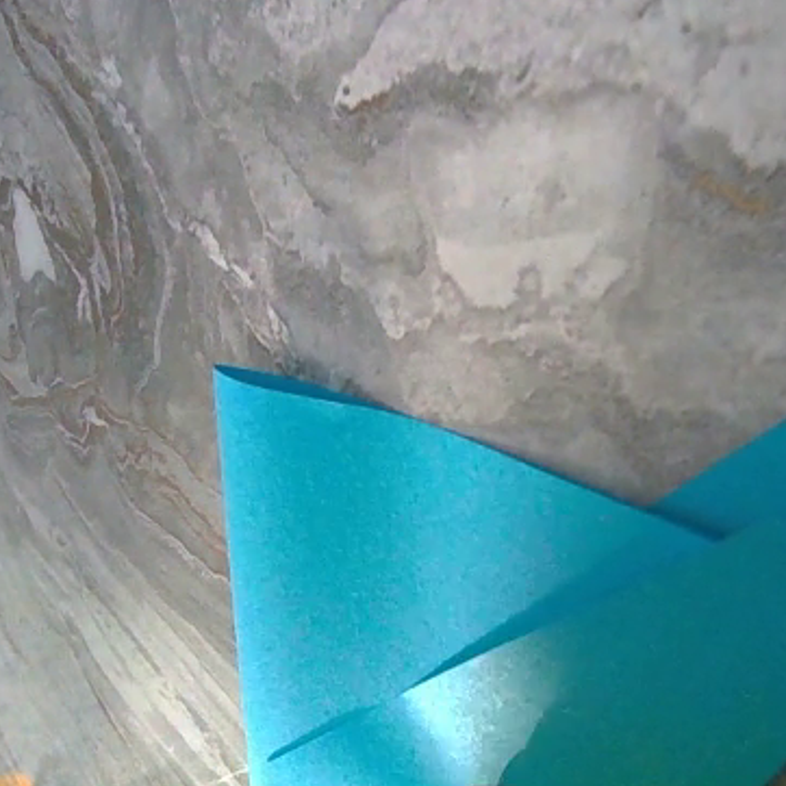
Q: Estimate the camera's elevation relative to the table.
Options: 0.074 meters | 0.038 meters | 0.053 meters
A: 0.053 meters
